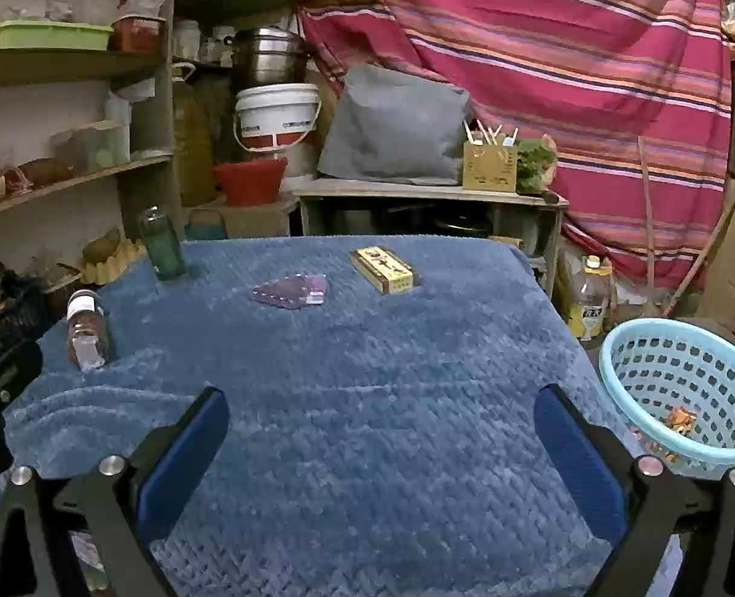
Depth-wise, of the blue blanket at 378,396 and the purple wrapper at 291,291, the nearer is the blue blanket.
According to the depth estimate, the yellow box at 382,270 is 53.4 cm from the camera.
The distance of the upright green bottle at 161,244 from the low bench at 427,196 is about 67.6 cm.
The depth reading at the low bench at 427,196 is 95.4 cm.
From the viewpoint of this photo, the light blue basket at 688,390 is 36.9 cm away.
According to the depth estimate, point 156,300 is 51.0 cm from the camera.
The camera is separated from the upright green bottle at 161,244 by 51.9 cm.
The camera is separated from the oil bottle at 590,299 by 115.0 cm.
